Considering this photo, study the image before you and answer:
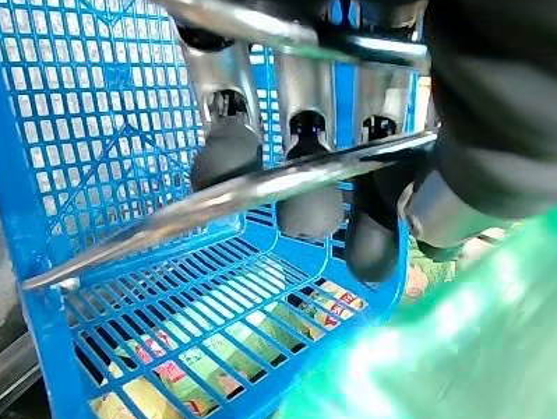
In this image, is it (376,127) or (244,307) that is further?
(244,307)

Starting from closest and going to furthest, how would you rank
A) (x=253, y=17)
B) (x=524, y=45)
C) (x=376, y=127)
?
(x=524, y=45)
(x=253, y=17)
(x=376, y=127)

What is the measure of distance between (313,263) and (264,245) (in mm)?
61

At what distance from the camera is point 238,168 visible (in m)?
0.117

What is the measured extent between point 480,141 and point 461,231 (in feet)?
0.107

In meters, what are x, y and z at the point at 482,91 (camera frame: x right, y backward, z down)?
(0.028, -0.060, -0.016)

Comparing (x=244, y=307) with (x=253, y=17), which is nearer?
(x=253, y=17)

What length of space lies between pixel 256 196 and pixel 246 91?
39 mm

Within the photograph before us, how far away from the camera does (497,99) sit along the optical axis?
0.059m

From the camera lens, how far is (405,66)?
0.106 metres

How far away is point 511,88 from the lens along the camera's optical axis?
0.188ft

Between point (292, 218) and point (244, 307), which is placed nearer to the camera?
point (292, 218)

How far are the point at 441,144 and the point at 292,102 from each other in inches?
2.19

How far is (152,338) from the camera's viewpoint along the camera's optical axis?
317 mm

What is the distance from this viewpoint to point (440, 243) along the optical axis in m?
0.105

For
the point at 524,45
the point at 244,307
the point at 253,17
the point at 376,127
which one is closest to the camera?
the point at 524,45

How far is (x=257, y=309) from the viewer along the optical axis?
0.349m

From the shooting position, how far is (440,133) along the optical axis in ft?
0.262

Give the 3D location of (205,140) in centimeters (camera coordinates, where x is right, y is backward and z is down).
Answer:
(-1.9, -12.2, -1.9)

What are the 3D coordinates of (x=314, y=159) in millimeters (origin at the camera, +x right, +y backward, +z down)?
(9, -103, -12)

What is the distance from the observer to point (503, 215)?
83 mm

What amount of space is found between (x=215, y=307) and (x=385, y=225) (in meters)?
0.269
